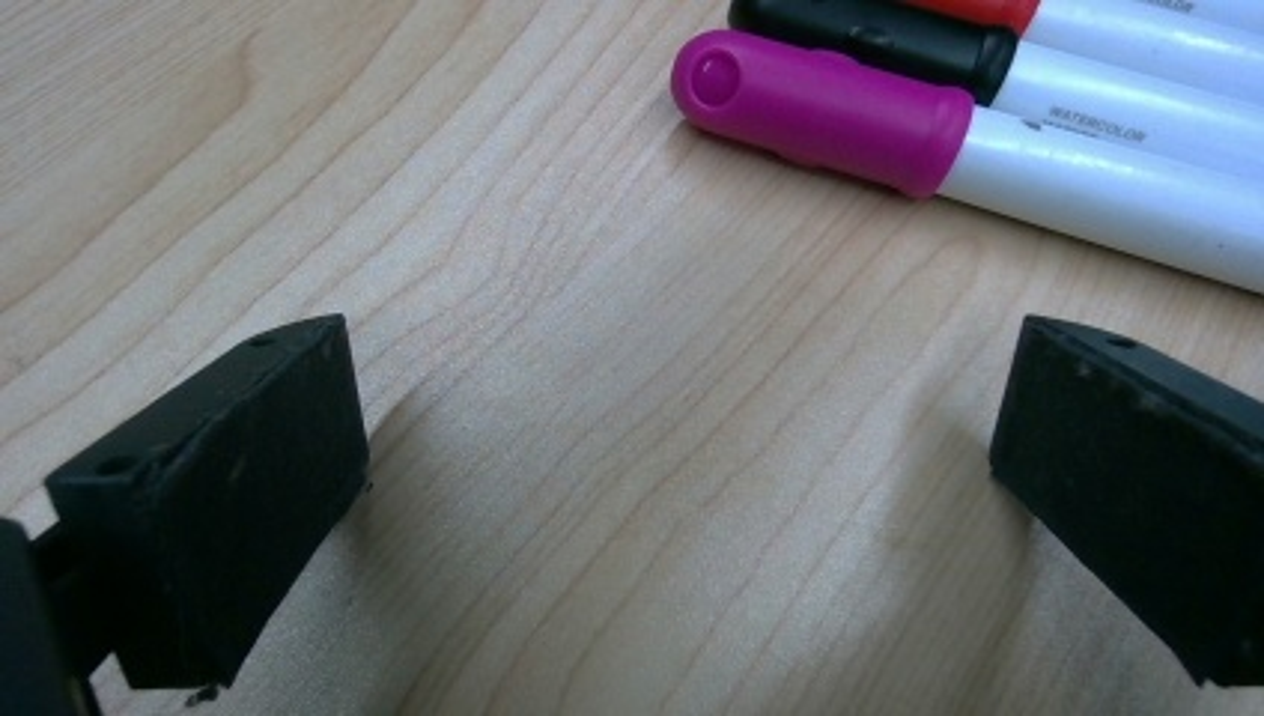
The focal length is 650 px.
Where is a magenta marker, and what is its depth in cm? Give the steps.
Location: (883, 126)
Opposite edges: (963, 197), (987, 111)
Apparent span = sqrt((987 - 963)**2 + (197 - 111)**2) = 89 px
True span ~ 1.3 cm
Depth = focal length * true span / apparent span = 650 * 1.3 / 89 = 9.5 cm
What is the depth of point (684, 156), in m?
0.12
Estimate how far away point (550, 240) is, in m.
0.11
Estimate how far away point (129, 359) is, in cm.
10.0
